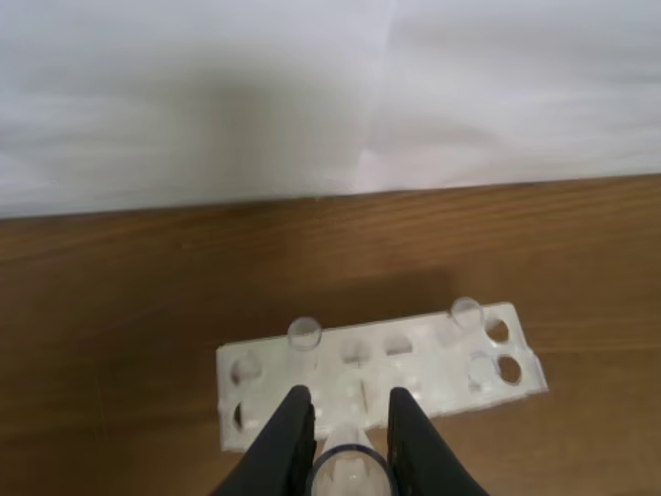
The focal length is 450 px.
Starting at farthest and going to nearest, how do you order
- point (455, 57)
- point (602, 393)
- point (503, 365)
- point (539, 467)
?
point (602, 393) > point (539, 467) > point (455, 57) > point (503, 365)

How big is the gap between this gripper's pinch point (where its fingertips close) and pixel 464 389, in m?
0.175

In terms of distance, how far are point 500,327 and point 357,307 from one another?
0.397 ft

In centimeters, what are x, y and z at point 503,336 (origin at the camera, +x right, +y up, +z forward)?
(10.6, -5.4, 26.7)

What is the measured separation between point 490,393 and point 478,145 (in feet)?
0.695

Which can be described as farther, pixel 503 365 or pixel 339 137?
pixel 339 137

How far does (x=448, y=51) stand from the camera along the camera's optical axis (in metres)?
0.284

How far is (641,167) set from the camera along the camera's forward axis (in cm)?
42.6

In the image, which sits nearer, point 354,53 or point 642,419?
point 354,53

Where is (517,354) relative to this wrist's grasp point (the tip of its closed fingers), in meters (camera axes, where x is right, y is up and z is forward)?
(0.107, -0.027, 0.163)

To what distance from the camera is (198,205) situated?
0.393 m

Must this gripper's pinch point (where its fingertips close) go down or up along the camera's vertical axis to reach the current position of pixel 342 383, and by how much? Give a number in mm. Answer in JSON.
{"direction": "down", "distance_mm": 39}

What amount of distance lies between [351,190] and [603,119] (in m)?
0.217

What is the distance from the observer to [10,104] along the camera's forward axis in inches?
11.46

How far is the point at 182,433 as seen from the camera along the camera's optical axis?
0.315m

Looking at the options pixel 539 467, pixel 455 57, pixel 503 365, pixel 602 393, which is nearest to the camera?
pixel 503 365

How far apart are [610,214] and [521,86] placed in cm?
18.2

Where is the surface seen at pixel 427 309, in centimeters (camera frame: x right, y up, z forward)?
(8.0, -5.0, 36.1)

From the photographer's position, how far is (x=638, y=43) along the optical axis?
28.8 cm

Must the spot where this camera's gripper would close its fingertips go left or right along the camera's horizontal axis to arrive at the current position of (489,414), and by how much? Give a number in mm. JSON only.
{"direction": "right", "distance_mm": 115}

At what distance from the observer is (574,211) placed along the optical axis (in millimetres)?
411

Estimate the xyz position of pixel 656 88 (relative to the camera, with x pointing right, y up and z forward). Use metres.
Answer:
(0.248, 0.121, 0.327)

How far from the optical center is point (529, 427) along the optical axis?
0.325 metres

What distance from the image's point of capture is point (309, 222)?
390 millimetres

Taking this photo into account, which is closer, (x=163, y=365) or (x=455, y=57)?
(x=455, y=57)

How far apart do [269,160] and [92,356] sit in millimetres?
199

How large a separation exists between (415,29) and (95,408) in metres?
0.331
